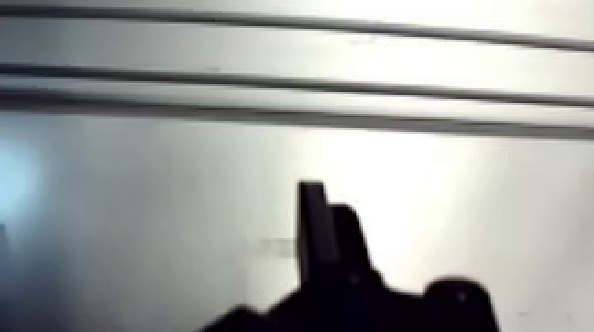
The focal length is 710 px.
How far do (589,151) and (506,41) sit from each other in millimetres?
128

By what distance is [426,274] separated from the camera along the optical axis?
631mm

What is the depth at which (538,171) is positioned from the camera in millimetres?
588

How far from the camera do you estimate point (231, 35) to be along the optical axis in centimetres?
53.2

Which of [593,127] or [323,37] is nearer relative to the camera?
[323,37]

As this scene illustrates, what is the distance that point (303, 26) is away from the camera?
0.535 m

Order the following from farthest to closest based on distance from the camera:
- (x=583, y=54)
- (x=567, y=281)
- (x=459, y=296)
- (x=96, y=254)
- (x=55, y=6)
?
1. (x=567, y=281)
2. (x=96, y=254)
3. (x=583, y=54)
4. (x=55, y=6)
5. (x=459, y=296)

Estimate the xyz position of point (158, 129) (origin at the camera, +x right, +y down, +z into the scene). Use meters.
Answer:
(-0.110, -0.029, 0.552)

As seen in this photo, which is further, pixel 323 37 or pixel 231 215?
pixel 231 215

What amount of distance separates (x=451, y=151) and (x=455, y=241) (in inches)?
3.55

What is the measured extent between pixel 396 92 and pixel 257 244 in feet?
0.581

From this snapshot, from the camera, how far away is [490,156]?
580 millimetres

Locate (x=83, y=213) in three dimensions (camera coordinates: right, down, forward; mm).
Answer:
(-183, 42, 585)

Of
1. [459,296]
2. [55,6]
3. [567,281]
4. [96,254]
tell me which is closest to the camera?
[459,296]

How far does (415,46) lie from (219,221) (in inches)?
8.59

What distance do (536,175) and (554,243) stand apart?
0.260ft

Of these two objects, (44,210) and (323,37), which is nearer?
(323,37)

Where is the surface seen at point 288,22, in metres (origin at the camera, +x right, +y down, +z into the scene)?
(-0.006, -0.110, 0.534)

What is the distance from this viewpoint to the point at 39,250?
1.967 feet

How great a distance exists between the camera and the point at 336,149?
1.871 ft

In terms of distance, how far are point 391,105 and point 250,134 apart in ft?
0.382

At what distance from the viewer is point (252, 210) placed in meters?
0.592

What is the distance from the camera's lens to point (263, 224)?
602 mm
